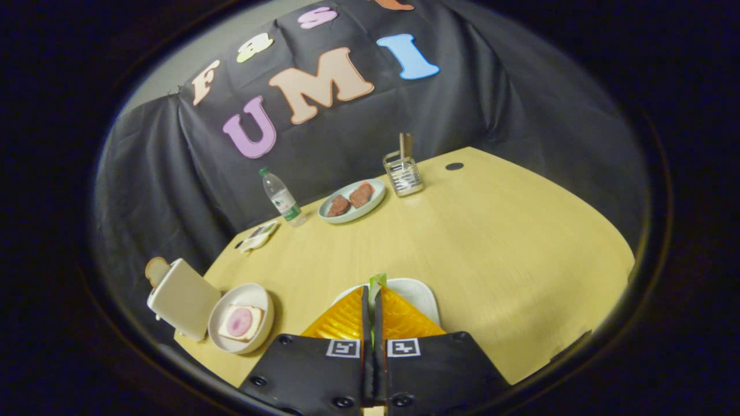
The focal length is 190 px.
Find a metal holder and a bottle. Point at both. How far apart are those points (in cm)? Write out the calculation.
Metal holder: pixel (403, 173), depth ≈ 47.3 cm
Bottle: pixel (281, 196), depth ≈ 55.1 cm
Difference in the image plane ≈ 37.7 cm
Depth difference = 55.1 − 47.3 = 7.8 cm
Straight-line distance = √(difference in the image plane² + depth difference²) = √(37.7² + 7.8²) = 38.5 cm
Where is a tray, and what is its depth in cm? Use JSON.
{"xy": [417, 293], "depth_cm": 22.2}
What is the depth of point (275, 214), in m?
0.941
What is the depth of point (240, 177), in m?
0.818
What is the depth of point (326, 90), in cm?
60.6
